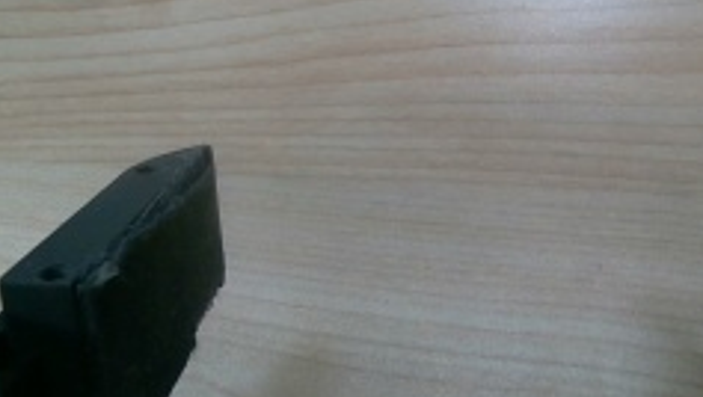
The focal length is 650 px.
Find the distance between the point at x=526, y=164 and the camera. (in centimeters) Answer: 13.2 cm.
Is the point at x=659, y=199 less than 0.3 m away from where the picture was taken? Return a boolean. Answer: True
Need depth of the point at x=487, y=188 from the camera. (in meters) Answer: 0.130 m.
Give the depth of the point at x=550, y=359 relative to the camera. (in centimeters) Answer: 11.0 cm.
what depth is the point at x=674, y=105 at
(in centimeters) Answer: 13.3 cm.
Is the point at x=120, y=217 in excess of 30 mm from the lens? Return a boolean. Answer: True
